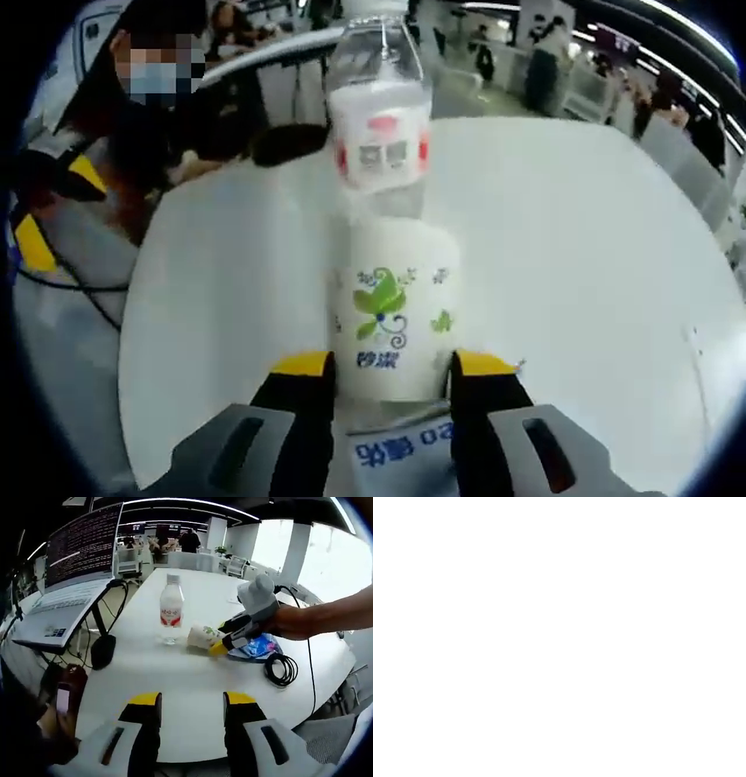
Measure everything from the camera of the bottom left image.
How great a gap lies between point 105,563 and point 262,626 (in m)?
0.402

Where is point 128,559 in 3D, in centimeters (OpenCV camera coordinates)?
(-123.1, -160.9, 208.9)

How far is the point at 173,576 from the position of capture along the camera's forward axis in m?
0.220

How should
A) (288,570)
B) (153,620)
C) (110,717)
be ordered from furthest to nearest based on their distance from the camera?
(288,570), (153,620), (110,717)

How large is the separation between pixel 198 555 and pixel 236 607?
0.784 m

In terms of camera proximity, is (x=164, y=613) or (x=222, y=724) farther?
(x=164, y=613)

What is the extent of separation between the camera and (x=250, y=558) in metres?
3.568

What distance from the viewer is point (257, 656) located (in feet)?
1.003

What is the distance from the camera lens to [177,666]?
0.281 meters

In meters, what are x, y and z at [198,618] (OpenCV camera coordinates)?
(0.042, -0.064, 0.434)

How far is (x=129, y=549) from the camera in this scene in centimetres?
195.6

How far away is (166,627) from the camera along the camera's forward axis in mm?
285

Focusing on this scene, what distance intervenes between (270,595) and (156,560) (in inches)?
98.58

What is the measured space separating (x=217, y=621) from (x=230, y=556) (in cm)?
344.0

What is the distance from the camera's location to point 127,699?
0.205m

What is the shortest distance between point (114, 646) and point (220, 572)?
3461 millimetres

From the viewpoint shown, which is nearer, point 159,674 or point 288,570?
point 159,674

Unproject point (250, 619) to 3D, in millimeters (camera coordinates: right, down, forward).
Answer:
(145, -40, 263)

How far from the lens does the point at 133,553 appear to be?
2.040 m

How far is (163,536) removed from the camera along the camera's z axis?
2396mm

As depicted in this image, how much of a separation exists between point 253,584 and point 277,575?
142.34 inches

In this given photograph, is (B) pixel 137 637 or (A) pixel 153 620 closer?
(B) pixel 137 637

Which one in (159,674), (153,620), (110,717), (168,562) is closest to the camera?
(110,717)
